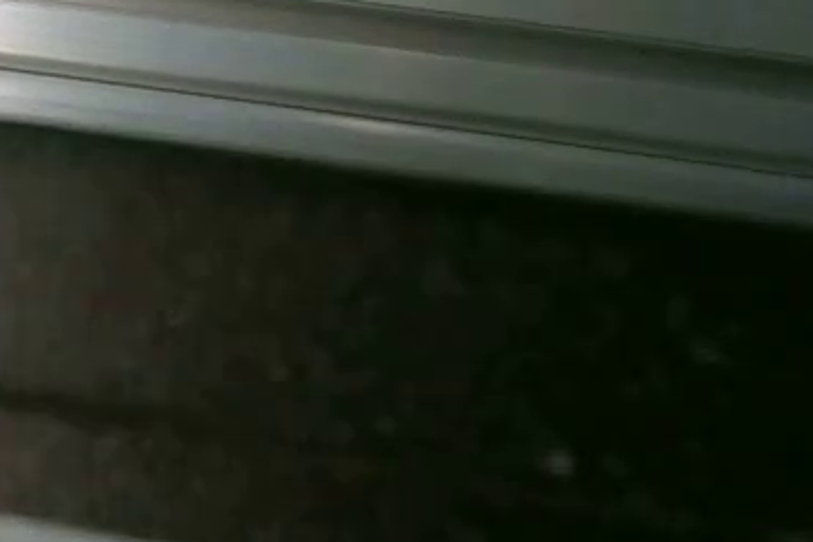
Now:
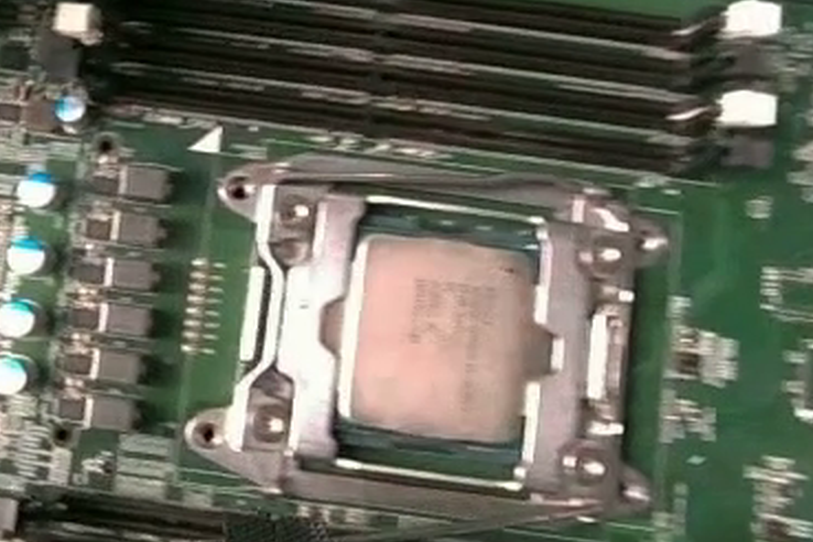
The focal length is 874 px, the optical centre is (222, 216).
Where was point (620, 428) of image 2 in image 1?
out of view
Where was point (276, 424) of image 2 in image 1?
out of view
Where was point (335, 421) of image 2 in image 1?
out of view
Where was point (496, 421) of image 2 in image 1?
out of view
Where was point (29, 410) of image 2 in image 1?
out of view
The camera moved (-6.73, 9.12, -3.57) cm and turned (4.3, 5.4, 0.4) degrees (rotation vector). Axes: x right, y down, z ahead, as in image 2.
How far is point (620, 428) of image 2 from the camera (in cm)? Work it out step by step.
In image 1: out of view, so can't triangulate
Depth ≈ 18.8 cm
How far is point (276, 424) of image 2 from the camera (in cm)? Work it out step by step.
In image 1: out of view, so can't triangulate
Depth ≈ 19.0 cm
